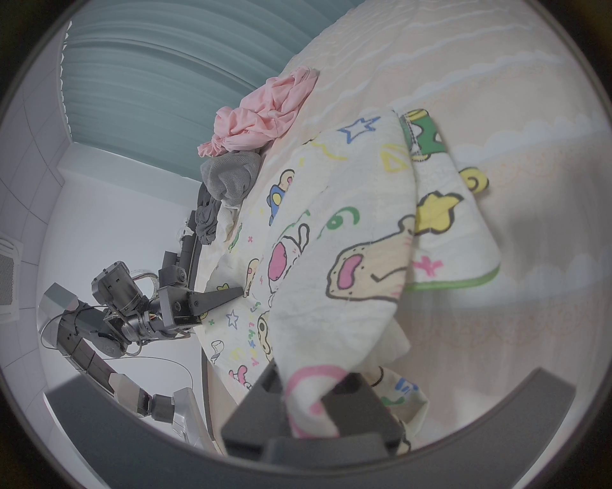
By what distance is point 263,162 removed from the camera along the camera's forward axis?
1.078 feet

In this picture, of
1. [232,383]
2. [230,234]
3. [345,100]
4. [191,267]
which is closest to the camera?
[345,100]

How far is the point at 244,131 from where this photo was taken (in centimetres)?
30.3

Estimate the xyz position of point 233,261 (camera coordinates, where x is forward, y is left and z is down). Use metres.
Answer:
(0.210, 0.097, 0.023)

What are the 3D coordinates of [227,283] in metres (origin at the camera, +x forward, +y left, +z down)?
(0.207, 0.105, 0.052)

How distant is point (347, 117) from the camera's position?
15.0 cm

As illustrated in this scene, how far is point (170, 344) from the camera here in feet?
5.48

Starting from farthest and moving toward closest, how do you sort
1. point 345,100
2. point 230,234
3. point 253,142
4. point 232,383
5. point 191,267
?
point 191,267
point 230,234
point 253,142
point 232,383
point 345,100

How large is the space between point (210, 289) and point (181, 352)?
2.69 meters

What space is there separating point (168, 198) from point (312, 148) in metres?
2.59

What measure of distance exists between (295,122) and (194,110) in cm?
166.4

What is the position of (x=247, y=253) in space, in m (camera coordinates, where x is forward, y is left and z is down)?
(0.195, 0.072, 0.011)

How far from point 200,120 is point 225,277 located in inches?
72.83

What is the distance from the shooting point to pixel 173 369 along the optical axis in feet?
5.00

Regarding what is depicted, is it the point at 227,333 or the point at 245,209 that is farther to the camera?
the point at 245,209

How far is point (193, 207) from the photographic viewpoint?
2.04 metres

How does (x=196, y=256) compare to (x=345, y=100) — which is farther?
(x=196, y=256)

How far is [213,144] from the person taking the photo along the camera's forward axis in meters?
0.35

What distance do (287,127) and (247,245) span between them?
242 millimetres

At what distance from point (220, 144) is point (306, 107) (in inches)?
9.59

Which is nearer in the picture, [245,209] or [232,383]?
[232,383]

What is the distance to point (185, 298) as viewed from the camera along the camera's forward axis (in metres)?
0.18

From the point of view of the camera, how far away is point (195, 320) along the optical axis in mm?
181
